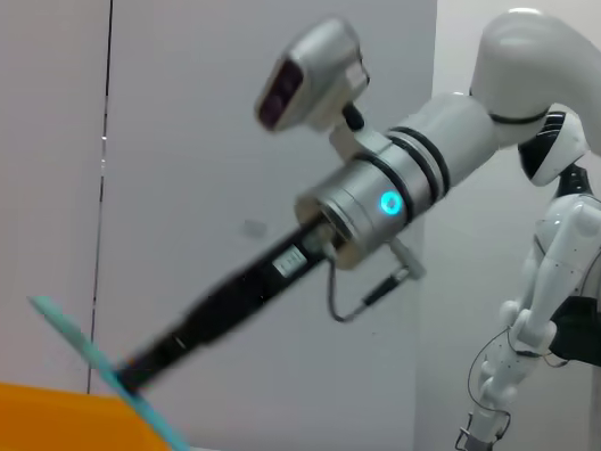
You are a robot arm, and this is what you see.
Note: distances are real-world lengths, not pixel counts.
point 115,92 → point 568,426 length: 183.6 cm
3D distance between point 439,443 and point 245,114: 172.5 cm
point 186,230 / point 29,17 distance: 30.3 cm
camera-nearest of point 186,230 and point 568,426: Point 186,230
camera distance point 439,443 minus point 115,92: 139.3 cm
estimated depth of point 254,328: 83.1 cm
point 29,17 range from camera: 81.1 cm
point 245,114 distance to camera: 85.3 cm
